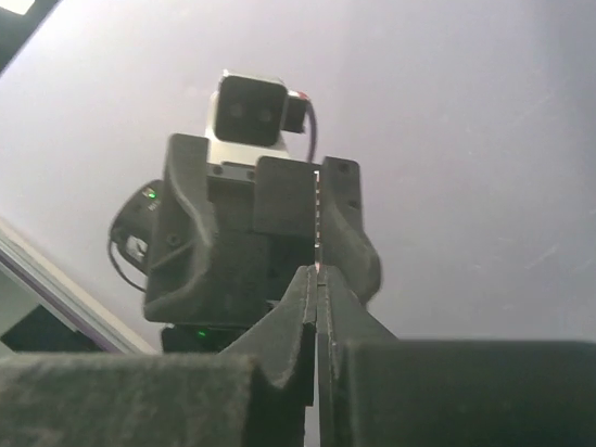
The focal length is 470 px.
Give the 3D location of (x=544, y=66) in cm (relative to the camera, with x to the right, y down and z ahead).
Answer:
(36.5, -23.2, 66.9)

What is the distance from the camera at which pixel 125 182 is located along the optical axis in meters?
0.755

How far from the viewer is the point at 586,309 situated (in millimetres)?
732

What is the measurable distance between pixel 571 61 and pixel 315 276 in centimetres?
70.9

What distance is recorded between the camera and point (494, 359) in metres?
0.034

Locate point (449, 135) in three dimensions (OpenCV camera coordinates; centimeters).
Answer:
(23.1, -13.4, 70.0)

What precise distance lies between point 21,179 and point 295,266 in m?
0.682

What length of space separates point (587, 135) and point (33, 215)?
2.878ft

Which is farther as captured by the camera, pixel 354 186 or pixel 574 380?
pixel 354 186

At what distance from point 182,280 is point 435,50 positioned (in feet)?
1.931

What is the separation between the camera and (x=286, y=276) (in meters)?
0.251

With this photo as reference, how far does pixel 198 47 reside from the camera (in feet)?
2.315

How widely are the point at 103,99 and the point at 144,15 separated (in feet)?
0.461

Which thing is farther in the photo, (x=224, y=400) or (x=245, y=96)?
(x=245, y=96)

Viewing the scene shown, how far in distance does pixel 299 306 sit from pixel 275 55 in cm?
65.1

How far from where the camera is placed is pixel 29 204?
774mm

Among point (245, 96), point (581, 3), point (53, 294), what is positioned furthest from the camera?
point (53, 294)

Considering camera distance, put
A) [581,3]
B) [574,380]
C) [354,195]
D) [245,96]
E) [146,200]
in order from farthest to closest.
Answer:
[581,3], [146,200], [245,96], [354,195], [574,380]

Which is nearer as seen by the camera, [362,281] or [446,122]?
[362,281]

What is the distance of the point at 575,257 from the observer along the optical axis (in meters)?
0.718

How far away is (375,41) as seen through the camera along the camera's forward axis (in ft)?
2.240

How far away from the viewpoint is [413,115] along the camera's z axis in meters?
0.699

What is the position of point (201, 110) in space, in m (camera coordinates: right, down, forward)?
(-0.146, -0.173, 0.723)
